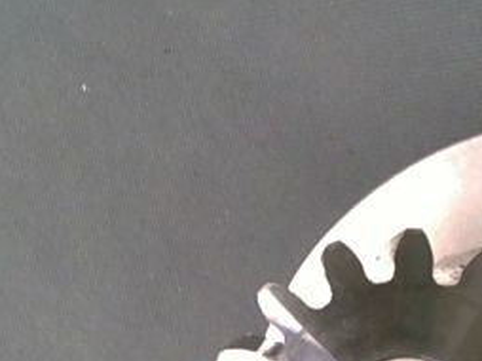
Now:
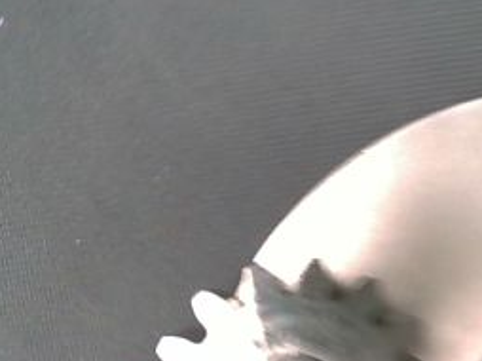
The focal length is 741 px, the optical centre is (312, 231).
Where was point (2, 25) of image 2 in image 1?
[85, 90]
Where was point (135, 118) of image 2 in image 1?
[200, 167]
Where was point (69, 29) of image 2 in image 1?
[142, 91]
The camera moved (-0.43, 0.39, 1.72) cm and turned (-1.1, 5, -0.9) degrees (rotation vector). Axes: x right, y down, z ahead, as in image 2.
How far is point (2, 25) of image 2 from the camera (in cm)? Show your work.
Same point in image 1: (85, 90)
Lens distortion: small
With the camera's turn undone = (85, 90) rotated by (1.1, -5, 0.9) degrees = (14, 66)
Disparity in y = 66 − 25 = 41 px
Pixels from centre = 66 − 231 = -165 px
Depth = (focal length × move down − pixels from centre × move ahead) / disparity = (741 × 0.39 − (-165) × 1.72) / 41 = (288.99 − (-283.8)) / 41 = 572.79 / 41 = 14.0 cm
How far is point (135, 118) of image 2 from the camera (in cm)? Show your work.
Same point in image 1: (200, 167)
Lens distortion: small
With the camera's turn undone = (200, 167) rotated by (1.1, -5, 0.9) degrees = (134, 149)
Disparity in y = 149 − 118 = 31 px
Pixels from centre = 149 − 231 = -82 px
Depth = (focal length × move down − pixels from centre × move ahead) / disparity = (741 × 0.39 − (-82) × 1.72) / 31 = (288.99 − (-141.04)) / 31 = 430.03 / 31 = 13.9 cm
